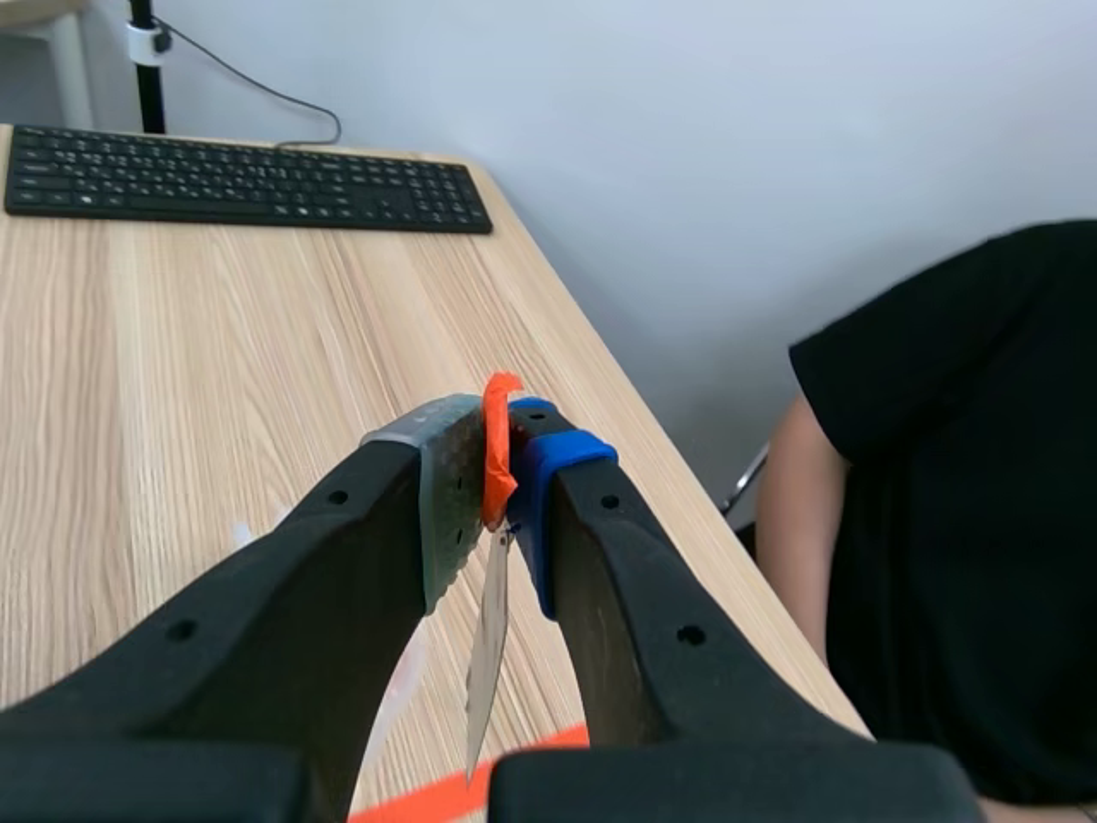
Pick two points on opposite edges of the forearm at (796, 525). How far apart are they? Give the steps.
True size ≈ 7.7 cm
Endpoints: (757, 521), (837, 530)
Apparent size = √((837 − 757)² + (530 − 521)²) = 81 px
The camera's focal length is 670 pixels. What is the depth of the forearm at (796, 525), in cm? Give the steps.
Distance = focal length × true size ÷ apparent size = 670 × 7.7 ÷ 81 = 63.7 cm
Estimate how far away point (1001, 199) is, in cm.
70.4
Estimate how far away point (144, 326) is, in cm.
49.2
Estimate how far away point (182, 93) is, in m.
0.859
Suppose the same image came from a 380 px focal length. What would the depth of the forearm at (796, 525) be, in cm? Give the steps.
Distance = focal length × true size ÷ apparent size = 380 × 7.7 ÷ 81 = 36.1 cm
